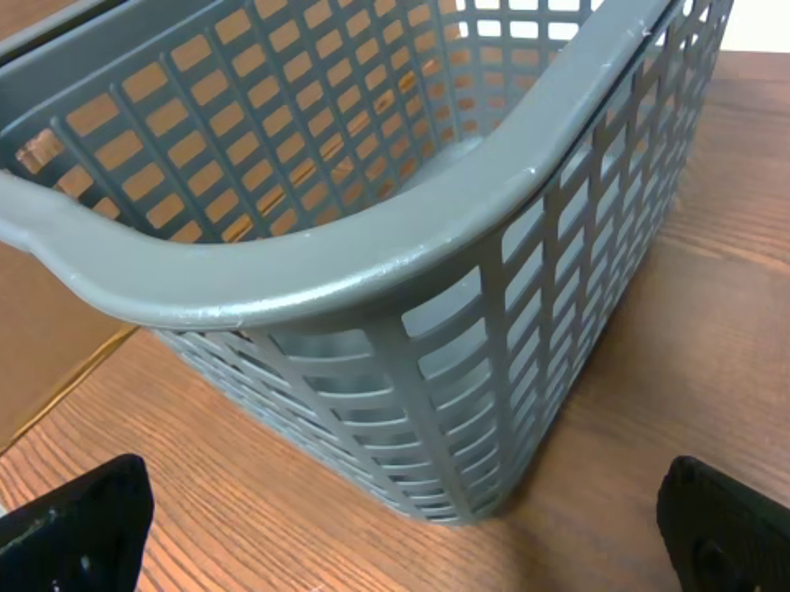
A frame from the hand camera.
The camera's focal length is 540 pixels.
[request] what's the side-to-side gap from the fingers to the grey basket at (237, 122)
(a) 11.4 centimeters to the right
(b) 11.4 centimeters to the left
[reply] b
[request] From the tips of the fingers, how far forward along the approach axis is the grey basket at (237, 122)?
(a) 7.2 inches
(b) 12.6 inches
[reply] b
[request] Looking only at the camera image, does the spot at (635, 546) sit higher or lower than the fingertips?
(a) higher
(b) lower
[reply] b
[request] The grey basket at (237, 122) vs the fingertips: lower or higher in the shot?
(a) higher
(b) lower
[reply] a
